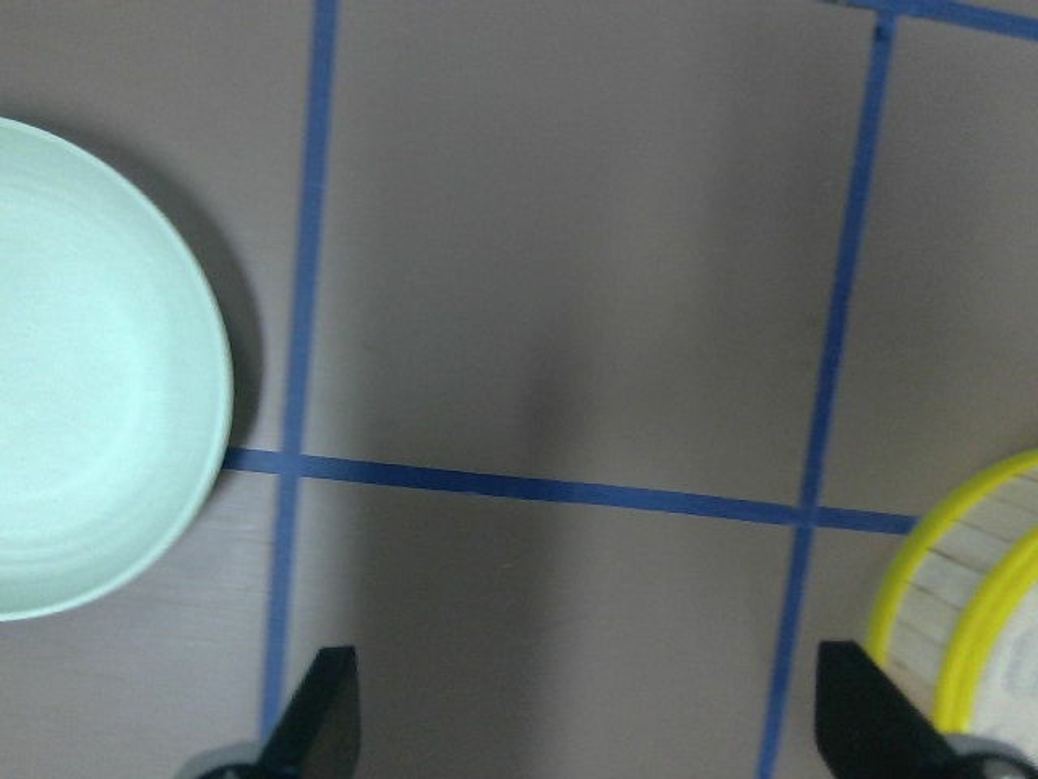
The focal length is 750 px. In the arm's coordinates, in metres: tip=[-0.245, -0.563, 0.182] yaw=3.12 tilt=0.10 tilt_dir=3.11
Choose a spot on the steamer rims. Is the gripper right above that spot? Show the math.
Steamer rims: at (970, 653)
Where the gripper would land: (510, 474)
Error right in the picture ≈ 0.178 m
Error up in the picture ≈ -0.063 m
Picture right, in the arm's axes = (cos(yaw), sin(yaw)) = (cos(3.12), sin(3.12)) = (-1.000, 0.022)
Picture up, in the arm's axes = (-sin(yaw), cos(yaw)) = (-0.022, -1.000)
Move = error right × picture right + error up × picture up = 0.178 × (-1.000, 0.022) + (-0.063) × (-0.022, -1.000) = (-0.177, 0.067) m
New position = tip + move = (-0.245, -0.563) + (-0.177, 0.067) = (-0.422, -0.496) m
Length of the move = √((-0.177)² + 0.067²) = 0.189 m
Lined up (within 0.02 m)? 0.189 ≥ 0.02, so no
